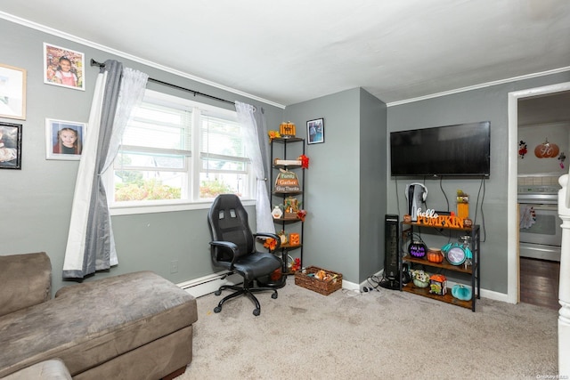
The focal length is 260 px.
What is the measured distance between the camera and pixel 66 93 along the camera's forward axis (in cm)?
208

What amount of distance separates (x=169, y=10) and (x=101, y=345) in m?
2.06

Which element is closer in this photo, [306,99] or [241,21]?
[241,21]

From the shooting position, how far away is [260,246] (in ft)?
11.6

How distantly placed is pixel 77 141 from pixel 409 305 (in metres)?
3.45

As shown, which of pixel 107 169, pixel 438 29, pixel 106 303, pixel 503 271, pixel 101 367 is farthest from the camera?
pixel 503 271

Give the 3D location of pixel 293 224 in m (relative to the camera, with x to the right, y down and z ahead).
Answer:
(0.12, 0.50, 3.72)

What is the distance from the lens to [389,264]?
3.25 metres

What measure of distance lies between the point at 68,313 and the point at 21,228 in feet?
3.01

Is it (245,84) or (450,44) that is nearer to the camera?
(450,44)

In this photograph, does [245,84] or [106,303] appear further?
[245,84]

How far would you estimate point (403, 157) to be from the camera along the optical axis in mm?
3342

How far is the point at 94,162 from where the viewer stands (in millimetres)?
2141

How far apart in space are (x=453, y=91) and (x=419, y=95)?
1.19ft

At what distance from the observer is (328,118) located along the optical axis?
3.34 m

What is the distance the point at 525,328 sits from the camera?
2.26m

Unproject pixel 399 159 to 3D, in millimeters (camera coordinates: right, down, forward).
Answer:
(1488, -394, 3377)

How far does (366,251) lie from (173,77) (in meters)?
2.94

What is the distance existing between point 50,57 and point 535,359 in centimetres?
423

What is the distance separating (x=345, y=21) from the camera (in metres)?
1.84

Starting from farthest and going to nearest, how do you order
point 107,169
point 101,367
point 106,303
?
point 107,169, point 106,303, point 101,367

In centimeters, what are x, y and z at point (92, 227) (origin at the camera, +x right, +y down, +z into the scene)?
(-156, 30, 210)

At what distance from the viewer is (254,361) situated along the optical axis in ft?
5.97
